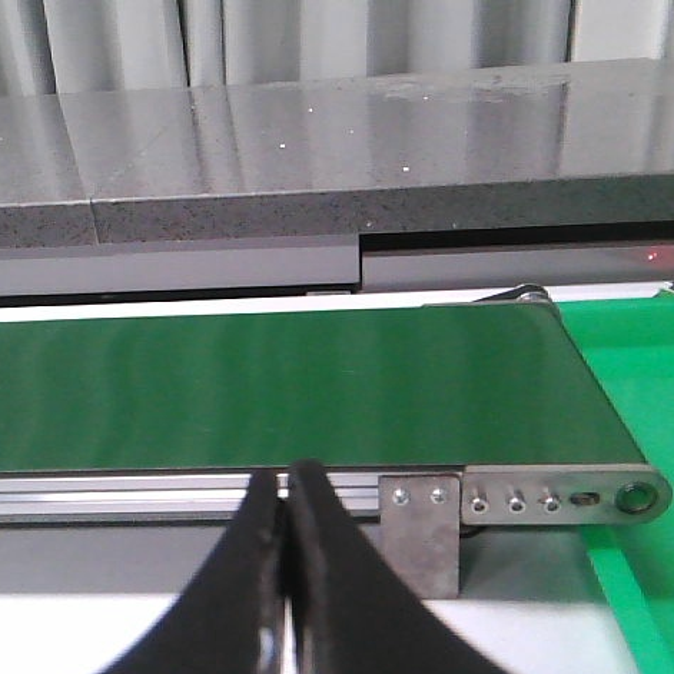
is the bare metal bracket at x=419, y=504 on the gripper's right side yes
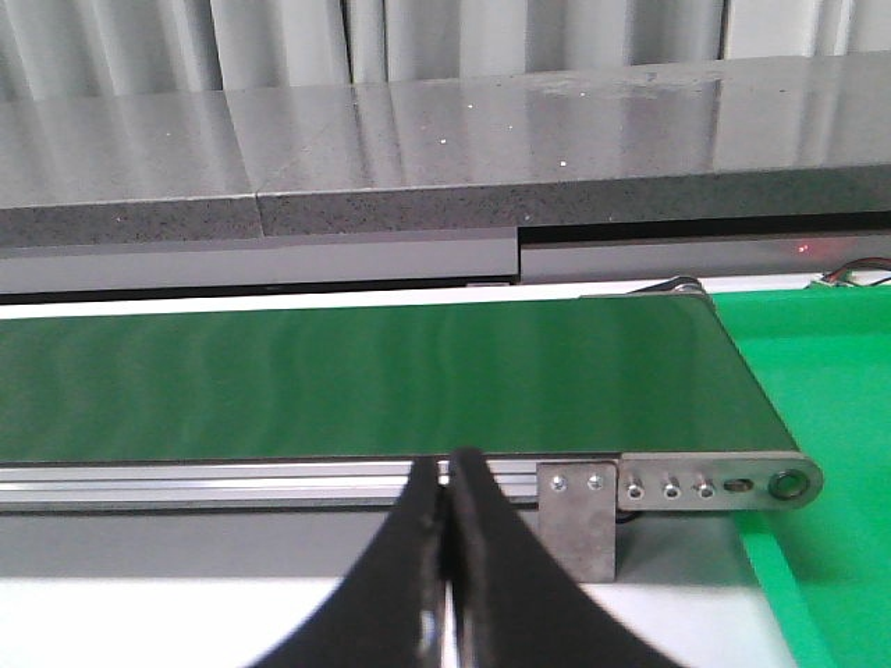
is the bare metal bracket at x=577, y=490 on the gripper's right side yes
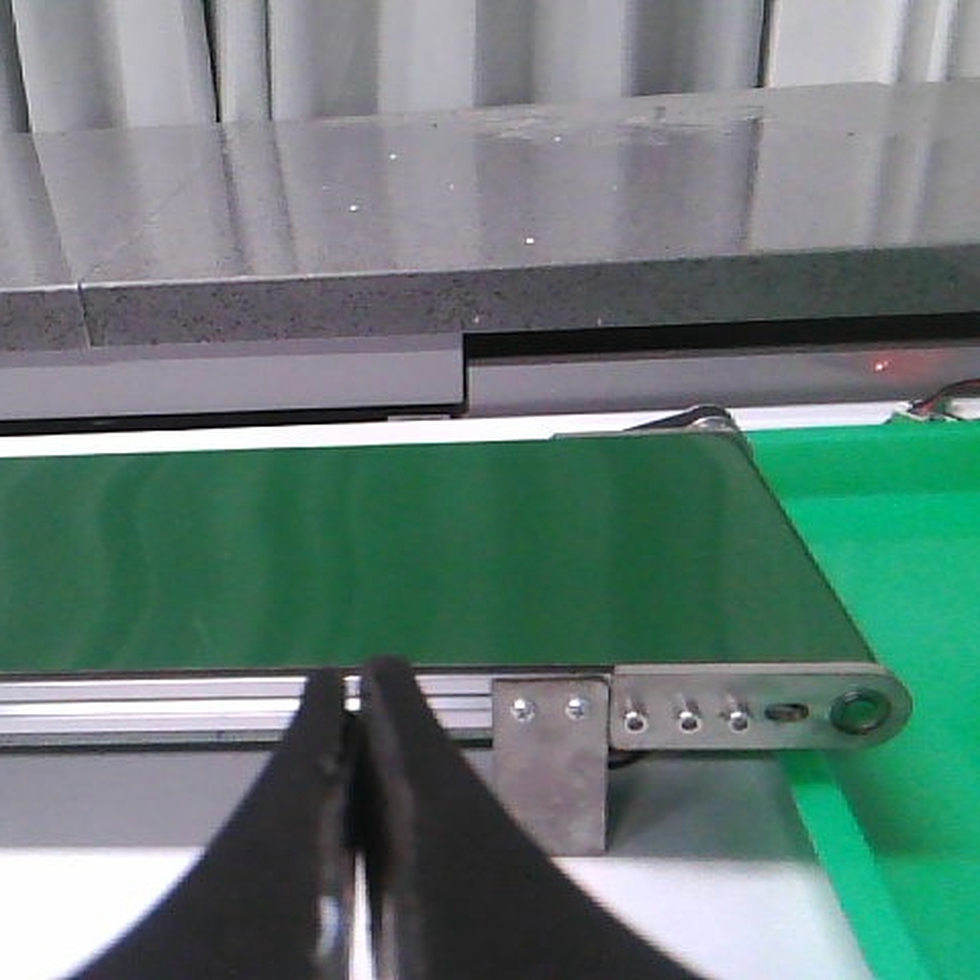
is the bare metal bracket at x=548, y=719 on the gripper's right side yes
